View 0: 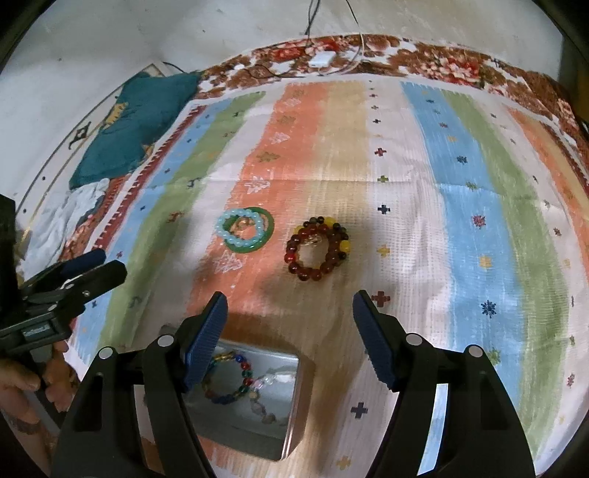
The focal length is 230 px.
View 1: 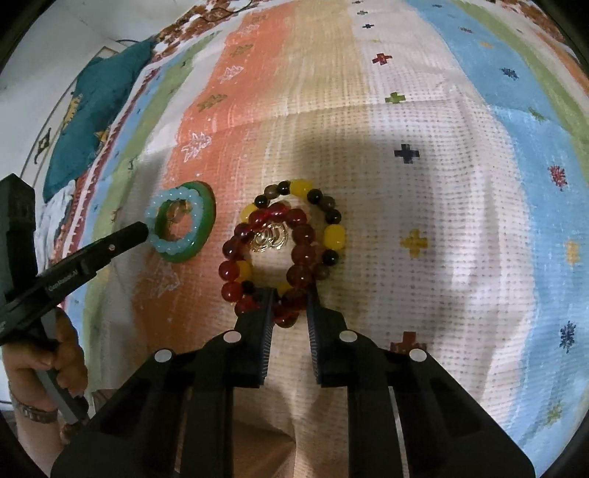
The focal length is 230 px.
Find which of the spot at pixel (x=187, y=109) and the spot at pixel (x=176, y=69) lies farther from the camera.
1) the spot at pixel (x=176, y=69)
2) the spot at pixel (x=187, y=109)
1
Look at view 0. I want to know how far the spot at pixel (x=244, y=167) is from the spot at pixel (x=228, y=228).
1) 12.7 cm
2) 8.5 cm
1
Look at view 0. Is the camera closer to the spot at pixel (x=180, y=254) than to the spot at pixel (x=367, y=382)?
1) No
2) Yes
1
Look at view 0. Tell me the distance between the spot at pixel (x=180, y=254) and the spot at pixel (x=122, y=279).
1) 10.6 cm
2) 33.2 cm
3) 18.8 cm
3
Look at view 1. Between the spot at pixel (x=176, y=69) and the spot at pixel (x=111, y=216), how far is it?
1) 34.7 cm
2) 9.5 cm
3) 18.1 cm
1
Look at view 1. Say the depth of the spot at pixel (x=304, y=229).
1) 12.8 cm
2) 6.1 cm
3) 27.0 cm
1
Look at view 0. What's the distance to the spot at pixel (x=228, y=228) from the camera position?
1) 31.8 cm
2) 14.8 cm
1
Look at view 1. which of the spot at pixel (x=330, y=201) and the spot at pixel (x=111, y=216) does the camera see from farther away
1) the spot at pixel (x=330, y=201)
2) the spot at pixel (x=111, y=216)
2
